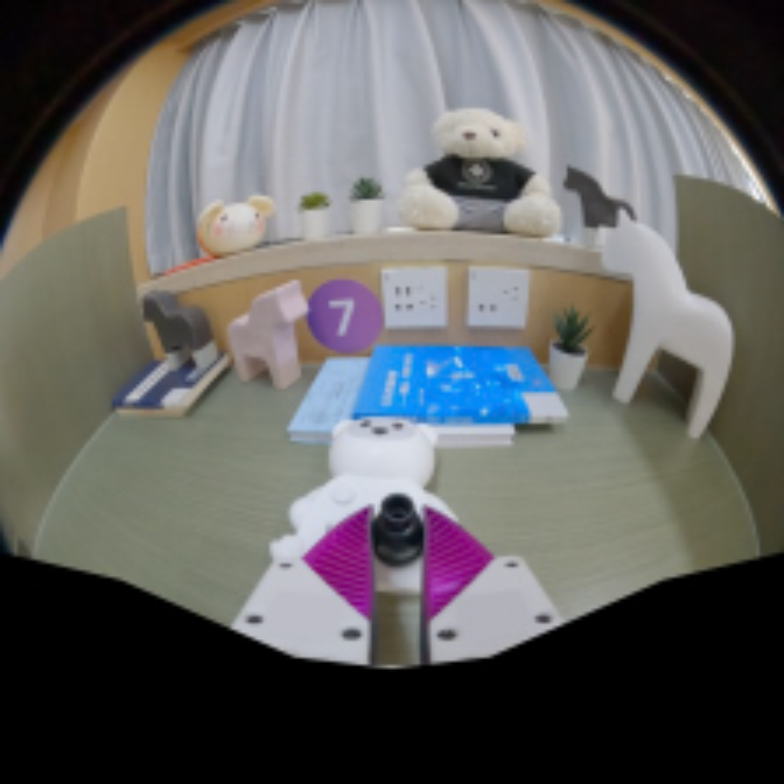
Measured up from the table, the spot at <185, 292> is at 15.5 centimetres.
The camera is 21.8 centimetres above the table.
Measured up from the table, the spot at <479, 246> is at 17.9 centimetres.
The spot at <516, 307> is 9.6 centimetres above the table.
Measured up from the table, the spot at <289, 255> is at 18.0 centimetres.
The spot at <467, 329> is 5.9 centimetres above the table.
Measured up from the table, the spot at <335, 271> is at 14.9 centimetres.
